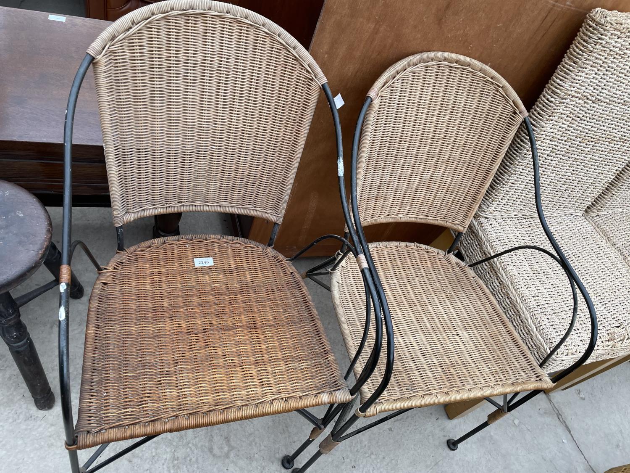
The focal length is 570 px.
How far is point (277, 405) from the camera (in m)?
1.011
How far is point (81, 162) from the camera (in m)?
1.248
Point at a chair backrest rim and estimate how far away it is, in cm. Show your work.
Position in the image: (376, 103)
Endpoints: (366, 225), (475, 60)
Size in pixels = sqrt((475 - 366)**2 + (225 - 60)**2) = 198 px
True size ~ 41.5 cm
Depth = focal length * true size / size in pixels = 570 * 41.5 / 198 = 119.5 cm
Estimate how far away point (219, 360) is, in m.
1.045
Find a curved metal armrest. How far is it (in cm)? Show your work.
Position in the image: (68, 249)
Endpoints: (68, 442), (87, 54)
Size in pixels = sqrt((87 - 68)**2 + (442 - 54)**2) = 388 px
True size ~ 61.4 cm
Depth = focal length * true size / size in pixels = 570 * 61.4 / 388 = 90.2 cm
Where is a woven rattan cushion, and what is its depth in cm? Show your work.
Position in the image: (200, 341)
Endpoints: (84, 358), (321, 324)
Size in pixels = sqrt((321 - 84)**2 + (358 - 324)**2) = 239 px
True size ~ 44.7 cm
Depth = focal length * true size / size in pixels = 570 * 44.7 / 239 = 106.6 cm
